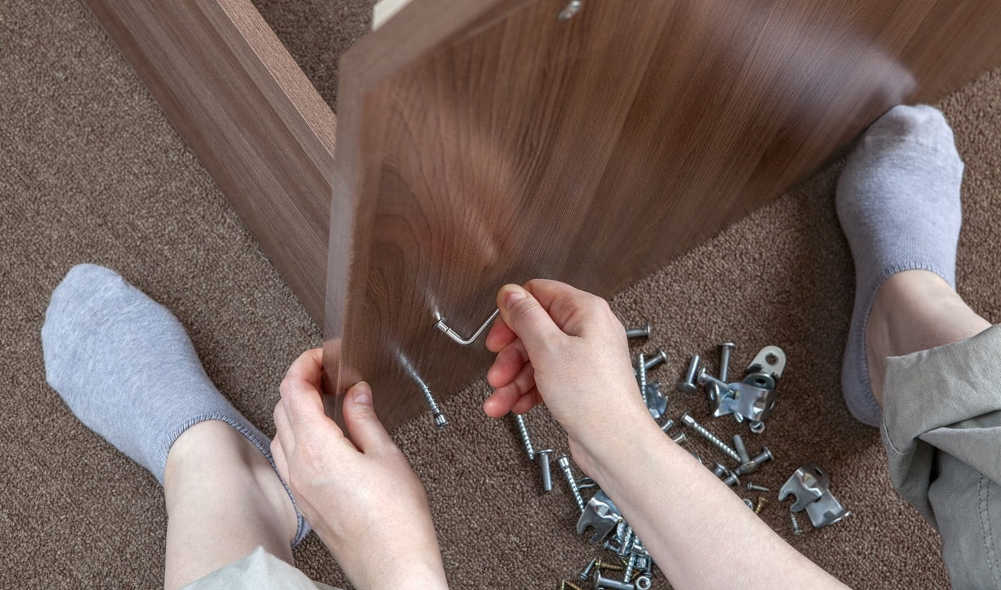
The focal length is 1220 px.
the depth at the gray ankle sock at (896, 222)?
35.9 inches.
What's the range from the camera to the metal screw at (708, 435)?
The camera is 35.8 inches from the metal screw at (708, 435).
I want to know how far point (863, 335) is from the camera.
Close to 35.6 inches.
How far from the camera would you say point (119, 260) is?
About 35.6 inches.
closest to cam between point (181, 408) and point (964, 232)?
Point (181, 408) is closest.
